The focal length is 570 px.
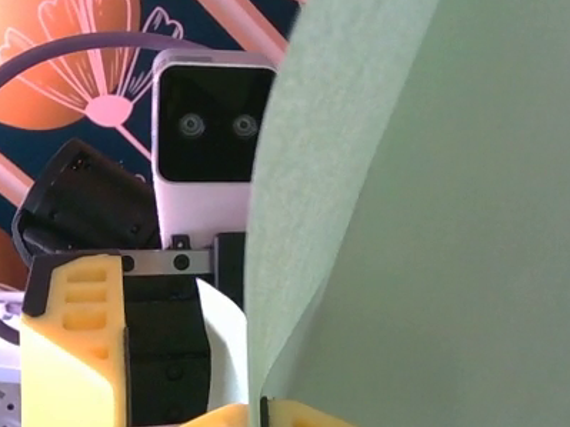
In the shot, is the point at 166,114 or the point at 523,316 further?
the point at 166,114

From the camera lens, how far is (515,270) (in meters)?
0.15

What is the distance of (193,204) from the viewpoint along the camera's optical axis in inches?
8.13

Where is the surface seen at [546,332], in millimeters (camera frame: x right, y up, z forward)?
(69, -31, 152)

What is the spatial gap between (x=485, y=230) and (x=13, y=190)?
631mm

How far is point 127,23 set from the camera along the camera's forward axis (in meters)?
0.63

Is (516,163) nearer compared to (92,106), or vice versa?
(516,163)

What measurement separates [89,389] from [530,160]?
4.86 inches

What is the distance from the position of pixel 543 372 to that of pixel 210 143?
0.12 metres

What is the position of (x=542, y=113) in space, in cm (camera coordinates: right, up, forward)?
(6.6, 2.6, 14.9)

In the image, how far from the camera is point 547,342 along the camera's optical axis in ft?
0.50

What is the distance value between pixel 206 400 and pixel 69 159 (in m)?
0.13

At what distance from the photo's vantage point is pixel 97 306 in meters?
0.15

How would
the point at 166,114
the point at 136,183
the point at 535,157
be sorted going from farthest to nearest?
the point at 136,183
the point at 166,114
the point at 535,157

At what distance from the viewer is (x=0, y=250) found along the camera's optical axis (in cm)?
68.1

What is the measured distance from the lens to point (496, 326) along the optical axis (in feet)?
0.51

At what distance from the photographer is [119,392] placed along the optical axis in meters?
0.12

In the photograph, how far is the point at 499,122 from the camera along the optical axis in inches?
5.98

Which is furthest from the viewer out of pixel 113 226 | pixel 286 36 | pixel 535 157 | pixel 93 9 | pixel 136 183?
pixel 286 36

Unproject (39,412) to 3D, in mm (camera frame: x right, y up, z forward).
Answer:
(-60, -49, 133)

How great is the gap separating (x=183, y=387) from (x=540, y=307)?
4.67 inches

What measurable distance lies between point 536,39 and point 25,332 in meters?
0.15

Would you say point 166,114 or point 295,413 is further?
point 166,114
